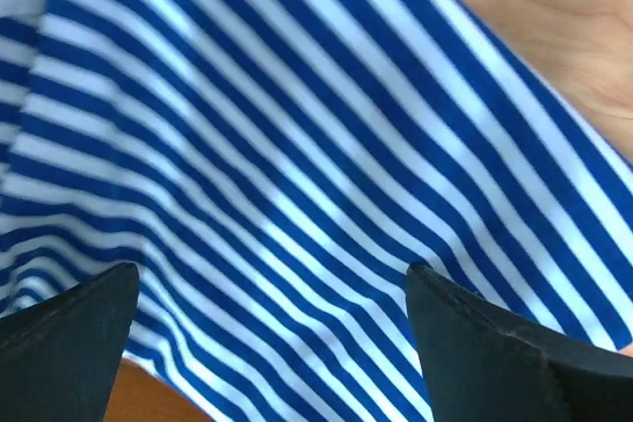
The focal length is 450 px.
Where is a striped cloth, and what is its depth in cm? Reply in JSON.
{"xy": [274, 123], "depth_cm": 12.3}
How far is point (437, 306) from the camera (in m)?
0.118
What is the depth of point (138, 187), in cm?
13.6
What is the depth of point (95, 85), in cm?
11.9
